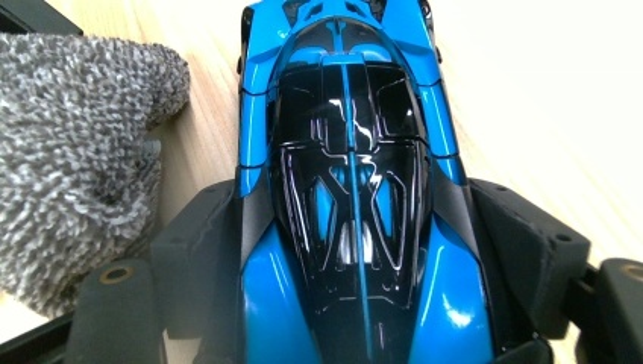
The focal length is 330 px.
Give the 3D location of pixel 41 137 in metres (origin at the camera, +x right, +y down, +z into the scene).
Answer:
(-0.054, -0.009, 0.063)

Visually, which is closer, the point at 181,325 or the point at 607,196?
the point at 181,325

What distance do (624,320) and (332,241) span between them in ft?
0.156

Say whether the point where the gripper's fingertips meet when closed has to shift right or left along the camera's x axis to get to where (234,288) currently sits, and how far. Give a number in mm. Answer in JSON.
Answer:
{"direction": "left", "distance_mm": 27}

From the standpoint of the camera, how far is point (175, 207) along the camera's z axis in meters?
0.112

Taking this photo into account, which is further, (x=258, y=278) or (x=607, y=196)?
(x=607, y=196)

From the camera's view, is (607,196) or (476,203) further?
(607,196)

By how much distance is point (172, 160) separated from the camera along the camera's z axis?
0.120m

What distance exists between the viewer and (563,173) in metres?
0.114

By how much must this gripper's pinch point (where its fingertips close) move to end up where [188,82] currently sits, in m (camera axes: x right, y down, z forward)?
(-0.062, -0.046, 0.019)

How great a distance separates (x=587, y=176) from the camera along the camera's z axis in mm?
113

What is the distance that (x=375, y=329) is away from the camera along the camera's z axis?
61 millimetres

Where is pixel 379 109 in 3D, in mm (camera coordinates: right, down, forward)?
(14, -17, 77)

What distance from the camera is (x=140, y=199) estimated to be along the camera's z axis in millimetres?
70

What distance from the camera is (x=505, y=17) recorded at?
145 mm

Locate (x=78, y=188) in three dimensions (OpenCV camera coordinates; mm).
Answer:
(-46, 1, 62)

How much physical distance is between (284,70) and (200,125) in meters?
0.053

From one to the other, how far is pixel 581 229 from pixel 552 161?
0.025 meters

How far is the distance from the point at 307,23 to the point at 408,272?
0.075m

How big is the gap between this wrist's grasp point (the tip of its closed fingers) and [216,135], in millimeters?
55

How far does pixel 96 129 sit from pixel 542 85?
0.150 meters

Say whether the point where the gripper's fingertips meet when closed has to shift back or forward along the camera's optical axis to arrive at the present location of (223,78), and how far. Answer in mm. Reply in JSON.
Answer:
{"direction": "forward", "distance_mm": 23}

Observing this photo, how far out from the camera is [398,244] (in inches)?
2.64

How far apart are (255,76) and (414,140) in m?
0.047

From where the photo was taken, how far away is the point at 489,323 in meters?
0.064
